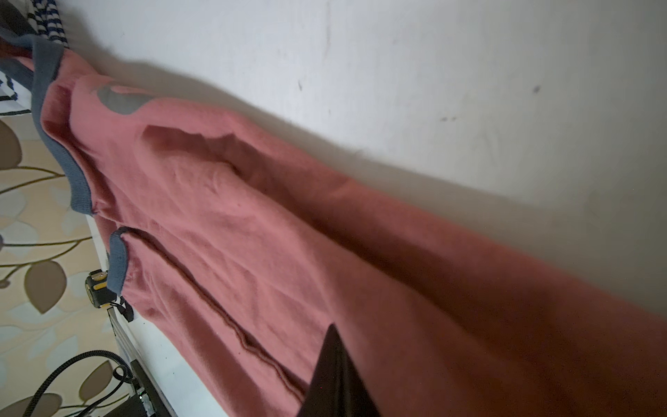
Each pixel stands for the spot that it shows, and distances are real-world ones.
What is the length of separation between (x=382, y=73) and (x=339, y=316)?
68mm

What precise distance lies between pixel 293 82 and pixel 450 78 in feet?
0.17

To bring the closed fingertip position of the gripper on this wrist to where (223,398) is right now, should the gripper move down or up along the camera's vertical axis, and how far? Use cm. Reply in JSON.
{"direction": "down", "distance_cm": 7.8}

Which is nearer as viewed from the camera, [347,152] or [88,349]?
[347,152]

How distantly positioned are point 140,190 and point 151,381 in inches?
18.33

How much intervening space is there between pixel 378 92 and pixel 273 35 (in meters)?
0.05

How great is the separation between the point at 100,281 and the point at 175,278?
415 millimetres

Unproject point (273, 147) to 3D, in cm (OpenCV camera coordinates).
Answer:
(-2.6, -2.0, 8.9)

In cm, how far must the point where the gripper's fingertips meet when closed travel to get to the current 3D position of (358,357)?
2.9

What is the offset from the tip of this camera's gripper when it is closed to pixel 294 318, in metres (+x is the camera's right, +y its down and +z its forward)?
(-0.021, 0.001, 0.017)

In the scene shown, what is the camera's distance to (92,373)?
608 millimetres

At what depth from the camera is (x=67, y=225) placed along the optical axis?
0.54m

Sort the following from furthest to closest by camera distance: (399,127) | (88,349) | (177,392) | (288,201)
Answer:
(88,349)
(177,392)
(288,201)
(399,127)

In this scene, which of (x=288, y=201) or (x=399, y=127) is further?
(x=288, y=201)

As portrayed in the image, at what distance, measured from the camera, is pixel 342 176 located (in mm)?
79

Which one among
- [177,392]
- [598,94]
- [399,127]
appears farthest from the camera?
[177,392]

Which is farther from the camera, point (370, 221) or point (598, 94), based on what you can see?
point (370, 221)

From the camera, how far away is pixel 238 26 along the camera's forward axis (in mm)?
91

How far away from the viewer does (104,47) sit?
0.18 m

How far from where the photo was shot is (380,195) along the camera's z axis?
0.07 m

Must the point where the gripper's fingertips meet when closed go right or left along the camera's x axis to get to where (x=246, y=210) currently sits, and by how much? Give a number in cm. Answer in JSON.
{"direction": "left", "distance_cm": 3.8}

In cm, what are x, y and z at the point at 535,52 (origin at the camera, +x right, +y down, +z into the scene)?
(3.9, -2.8, 4.6)

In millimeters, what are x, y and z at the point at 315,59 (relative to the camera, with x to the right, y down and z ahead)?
(-8, -43, 75)

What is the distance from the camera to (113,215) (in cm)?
22.5

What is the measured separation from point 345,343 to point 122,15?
0.22 m

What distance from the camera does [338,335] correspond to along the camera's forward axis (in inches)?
3.12

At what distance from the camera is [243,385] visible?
0.16 metres
